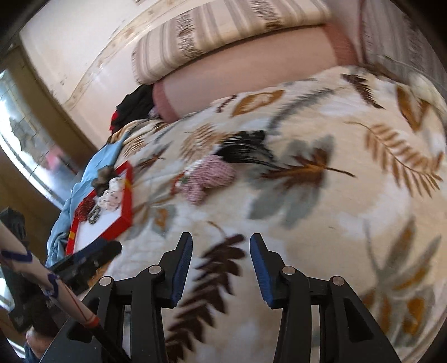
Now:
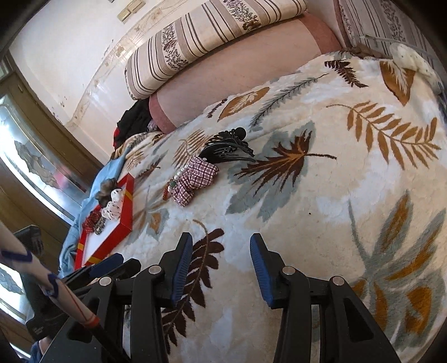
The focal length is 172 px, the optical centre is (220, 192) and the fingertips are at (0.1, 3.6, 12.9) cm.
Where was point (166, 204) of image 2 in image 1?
[173, 200]
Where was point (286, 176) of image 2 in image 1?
[307, 186]
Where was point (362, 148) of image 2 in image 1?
[377, 170]
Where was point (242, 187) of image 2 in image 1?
[261, 192]
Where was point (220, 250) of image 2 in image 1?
[241, 256]
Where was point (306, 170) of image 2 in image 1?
[326, 183]
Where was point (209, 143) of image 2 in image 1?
[227, 141]
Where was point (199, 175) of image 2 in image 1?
[215, 175]
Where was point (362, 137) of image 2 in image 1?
[377, 159]
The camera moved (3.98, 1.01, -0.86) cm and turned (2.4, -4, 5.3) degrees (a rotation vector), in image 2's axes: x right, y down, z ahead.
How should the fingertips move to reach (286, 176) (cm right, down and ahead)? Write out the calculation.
In image 1: (307, 186)
Lens distortion: too large to triangulate
Depth ≈ 18.8 cm
Right of the camera ≈ 7.6 cm
Down from the camera ≈ -1.9 cm
From the fingertips = (right, down, depth) - fingertips = (7.6, -1.9, 18.8) - (0.1, 3.6, 12.9) = (7.5, -5.5, 5.9) cm
Between the fingers? no
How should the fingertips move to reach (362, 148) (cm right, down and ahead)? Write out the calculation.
In image 1: (377, 170)
Lens distortion: too large to triangulate
Depth ≈ 13.8 cm
Right of the camera ≈ 15.7 cm
Down from the camera ≈ -4.9 cm
From the fingertips = (right, down, depth) - fingertips = (15.7, -4.9, 13.8) - (0.1, 3.6, 12.9) = (15.6, -8.5, 0.9) cm
Between the fingers? no
